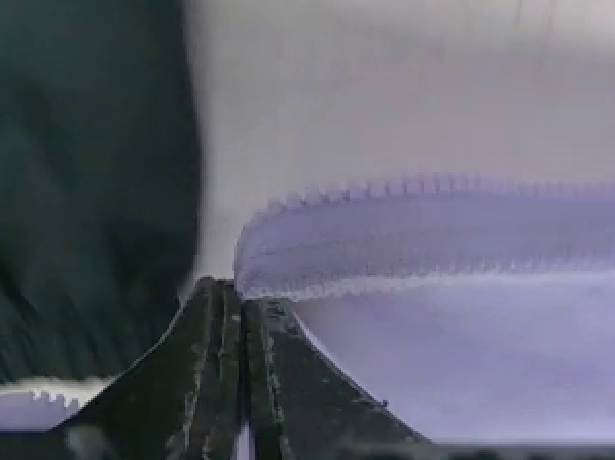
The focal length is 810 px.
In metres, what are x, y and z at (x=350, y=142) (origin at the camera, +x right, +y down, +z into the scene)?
(0.015, -0.032, 0.293)

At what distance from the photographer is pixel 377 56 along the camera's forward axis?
28.6 centimetres

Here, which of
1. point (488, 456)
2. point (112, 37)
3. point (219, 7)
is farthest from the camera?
point (219, 7)

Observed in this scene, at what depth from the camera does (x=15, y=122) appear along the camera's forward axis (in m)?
0.259

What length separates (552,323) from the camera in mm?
260

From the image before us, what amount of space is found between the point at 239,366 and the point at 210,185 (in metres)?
0.209

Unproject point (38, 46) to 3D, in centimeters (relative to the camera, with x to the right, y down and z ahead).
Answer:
(-8.7, -6.0, 25.3)

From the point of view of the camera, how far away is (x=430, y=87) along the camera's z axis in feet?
0.936

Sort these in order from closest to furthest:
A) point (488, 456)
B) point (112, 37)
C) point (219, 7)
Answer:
1. point (488, 456)
2. point (112, 37)
3. point (219, 7)

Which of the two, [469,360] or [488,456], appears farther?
[469,360]

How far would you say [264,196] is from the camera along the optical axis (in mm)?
302

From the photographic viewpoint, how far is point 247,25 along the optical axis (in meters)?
0.292

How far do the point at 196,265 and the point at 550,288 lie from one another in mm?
129

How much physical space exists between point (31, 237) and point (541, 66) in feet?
0.603

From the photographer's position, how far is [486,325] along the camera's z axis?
260mm

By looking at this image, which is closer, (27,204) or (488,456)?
(488,456)

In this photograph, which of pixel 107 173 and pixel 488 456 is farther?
pixel 107 173

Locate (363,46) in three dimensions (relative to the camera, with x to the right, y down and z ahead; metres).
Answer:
(0.019, -0.065, 0.286)

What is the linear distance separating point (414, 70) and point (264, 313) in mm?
183

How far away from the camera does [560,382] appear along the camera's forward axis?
0.271 m

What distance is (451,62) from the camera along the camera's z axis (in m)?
0.283

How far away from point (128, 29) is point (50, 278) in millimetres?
93
